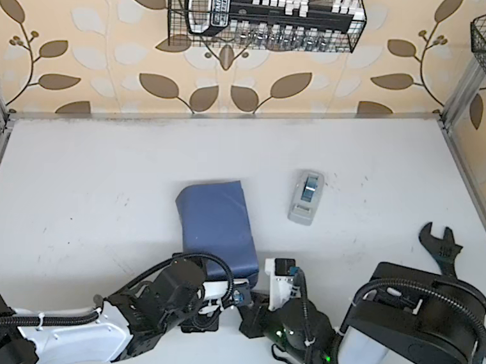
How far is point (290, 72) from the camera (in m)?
1.166
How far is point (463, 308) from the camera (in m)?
0.509
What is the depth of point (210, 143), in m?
1.238
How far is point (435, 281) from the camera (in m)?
0.539
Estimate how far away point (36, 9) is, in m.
1.030
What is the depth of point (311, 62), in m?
1.133
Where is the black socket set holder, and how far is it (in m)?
(211, 9), 0.858 m
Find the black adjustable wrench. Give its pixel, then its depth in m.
(444, 251), 0.967 m
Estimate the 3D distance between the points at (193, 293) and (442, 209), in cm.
66.6
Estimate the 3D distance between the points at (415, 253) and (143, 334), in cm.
63.2
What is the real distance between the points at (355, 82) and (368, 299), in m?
0.732
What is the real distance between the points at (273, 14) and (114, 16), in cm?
37.8
